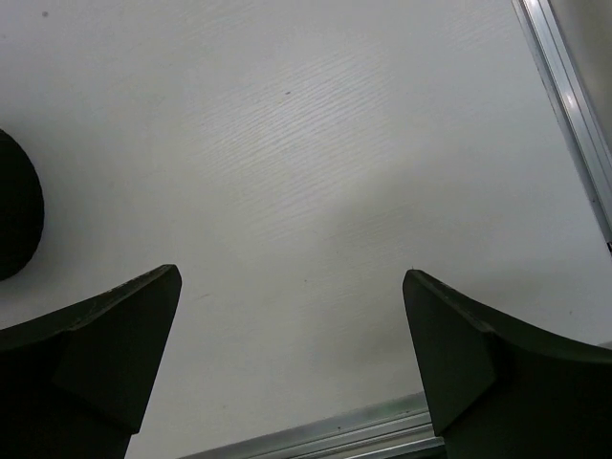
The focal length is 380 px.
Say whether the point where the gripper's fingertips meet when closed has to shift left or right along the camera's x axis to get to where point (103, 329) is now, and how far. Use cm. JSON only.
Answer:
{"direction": "left", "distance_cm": 4.5}

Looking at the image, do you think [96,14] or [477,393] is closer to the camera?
[477,393]

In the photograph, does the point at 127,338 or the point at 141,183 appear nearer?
the point at 127,338

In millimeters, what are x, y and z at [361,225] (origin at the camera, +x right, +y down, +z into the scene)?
(50, -9, 336)

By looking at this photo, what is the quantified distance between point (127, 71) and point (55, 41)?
87mm

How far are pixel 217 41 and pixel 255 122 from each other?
0.271ft

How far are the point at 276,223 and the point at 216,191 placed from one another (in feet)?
0.22

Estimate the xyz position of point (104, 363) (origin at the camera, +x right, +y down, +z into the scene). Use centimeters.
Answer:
(-5.2, 3.3, 9.5)

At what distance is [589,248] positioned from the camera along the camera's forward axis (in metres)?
0.30

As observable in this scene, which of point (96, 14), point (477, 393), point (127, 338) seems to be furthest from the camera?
point (96, 14)

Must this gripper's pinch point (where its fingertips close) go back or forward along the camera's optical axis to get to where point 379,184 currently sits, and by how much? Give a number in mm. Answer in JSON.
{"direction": "forward", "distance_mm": 179}

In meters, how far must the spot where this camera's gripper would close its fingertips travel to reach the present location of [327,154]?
0.21

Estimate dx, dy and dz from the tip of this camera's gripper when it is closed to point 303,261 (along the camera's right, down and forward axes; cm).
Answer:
(0.4, 0.8, 20.2)

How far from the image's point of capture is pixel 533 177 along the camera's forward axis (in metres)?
0.30

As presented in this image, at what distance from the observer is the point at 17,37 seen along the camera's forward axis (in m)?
0.38

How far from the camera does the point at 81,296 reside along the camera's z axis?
0.41m

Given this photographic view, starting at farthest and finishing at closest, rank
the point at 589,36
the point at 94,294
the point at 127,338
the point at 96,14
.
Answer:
the point at 94,294 > the point at 96,14 > the point at 589,36 > the point at 127,338

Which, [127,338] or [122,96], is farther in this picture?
[122,96]

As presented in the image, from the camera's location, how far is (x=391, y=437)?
35.7 cm

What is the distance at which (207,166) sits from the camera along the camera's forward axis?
35.9cm

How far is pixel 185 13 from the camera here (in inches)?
13.56

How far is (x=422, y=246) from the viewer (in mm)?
328

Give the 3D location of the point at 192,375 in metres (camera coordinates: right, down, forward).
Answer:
(-0.119, 0.147, 0.391)

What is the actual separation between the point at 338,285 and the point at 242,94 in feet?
0.65

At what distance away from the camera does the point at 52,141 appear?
391 millimetres

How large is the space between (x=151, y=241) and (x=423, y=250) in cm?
26.6

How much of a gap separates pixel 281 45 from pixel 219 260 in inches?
8.16
